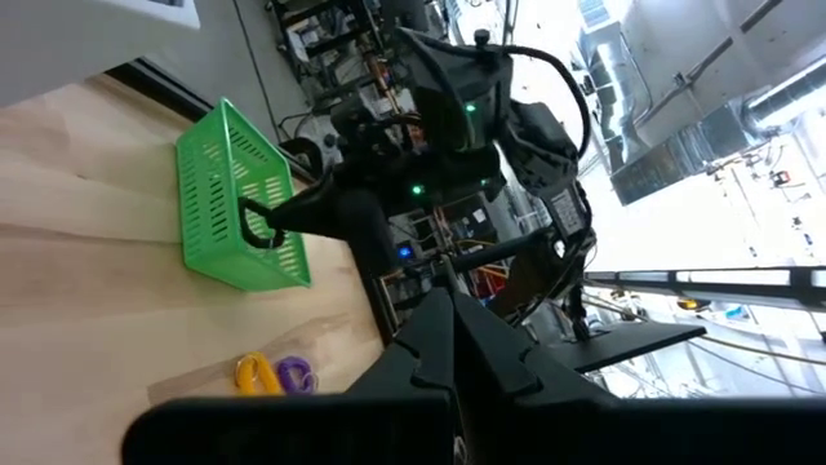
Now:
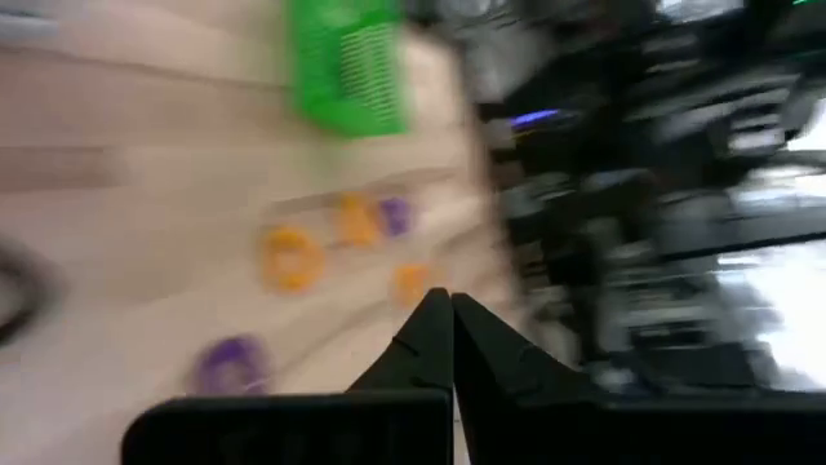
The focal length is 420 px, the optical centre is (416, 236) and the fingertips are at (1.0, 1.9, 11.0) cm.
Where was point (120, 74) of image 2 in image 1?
out of view
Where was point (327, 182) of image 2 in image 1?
[223, 346]
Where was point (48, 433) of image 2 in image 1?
out of view
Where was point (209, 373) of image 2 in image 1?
out of view
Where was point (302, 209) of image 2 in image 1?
[201, 383]
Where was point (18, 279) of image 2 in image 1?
out of view
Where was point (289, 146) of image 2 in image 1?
[184, 309]
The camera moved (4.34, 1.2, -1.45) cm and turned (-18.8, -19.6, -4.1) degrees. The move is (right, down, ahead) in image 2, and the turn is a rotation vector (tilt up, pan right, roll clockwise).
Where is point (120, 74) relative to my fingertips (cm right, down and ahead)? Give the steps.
Same point in image 1: out of view, so can't triangulate
Depth by eye ~ 21.7 cm
Right of the camera ~ -15.5 cm
Down from the camera ~ -8.5 cm
From the fingertips = (right, down, depth) - fingertips = (-15.5, -8.5, 21.7) - (1.0, 1.9, 11.0) = (-16.5, -10.4, 10.7) cm
If I closed now, would that point be between the fingertips? no
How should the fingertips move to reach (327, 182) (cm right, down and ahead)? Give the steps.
Same point in image 1: (223, 346)
Lens distortion: small
Corrected for the turn = (223, 346) rotated by (18.8, 19.6, 4.1) degrees = (380, 194)
Shift in x = 380 - 327 = 53 px
Pixels from centre = 380 - 416 = -36 px
Depth = (focal length * move right - pixels from centre * move ahead) / shift = (420 * 4.34 - (-36) * (-1.45)) / 53 = (1822.8 - 52.2) / 53 = 1770.6 / 53 = 33.4 cm
Right of the camera = (x - centre x) * depth / focal length = (327 - 416) * 33.4 / 420 = -7.1 cm
Down from the camera = (y - centre y) * depth / focal length = (182 - 236) * 33.4 / 420 = -4.3 cm
From the fingertips = (right, down, depth) - fingertips = (-7.1, -4.3, 33.4) - (1.0, 1.9, 11.0) = (-8.1, -6.2, 22.4) cm
If I closed now, would that point be between the fingertips? no
